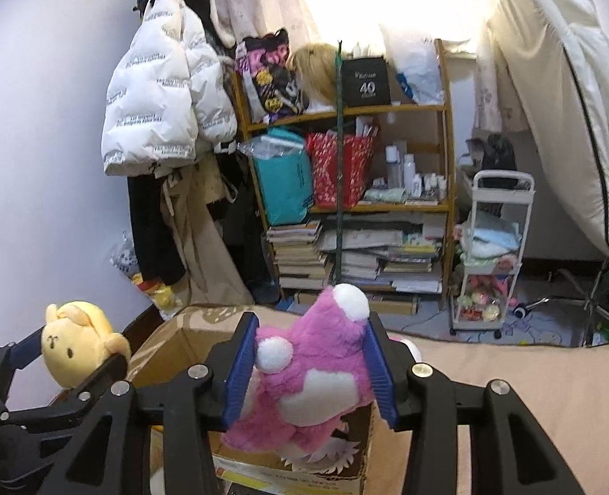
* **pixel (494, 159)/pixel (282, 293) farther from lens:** pixel (282, 293)
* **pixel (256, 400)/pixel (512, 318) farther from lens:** pixel (512, 318)
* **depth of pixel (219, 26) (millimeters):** 785
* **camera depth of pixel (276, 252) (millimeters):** 1043
